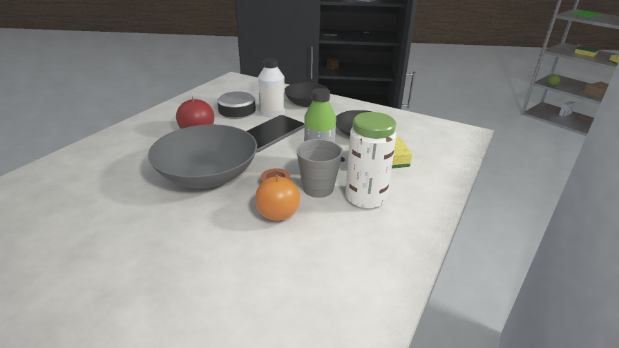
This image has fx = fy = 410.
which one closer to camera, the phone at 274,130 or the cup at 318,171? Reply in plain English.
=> The cup is closer to the camera.
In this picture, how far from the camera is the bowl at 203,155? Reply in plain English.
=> It's 77.0 centimetres away.
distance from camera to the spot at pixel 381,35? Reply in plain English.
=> 193.7 centimetres from the camera.
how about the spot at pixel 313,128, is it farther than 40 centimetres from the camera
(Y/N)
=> Y.
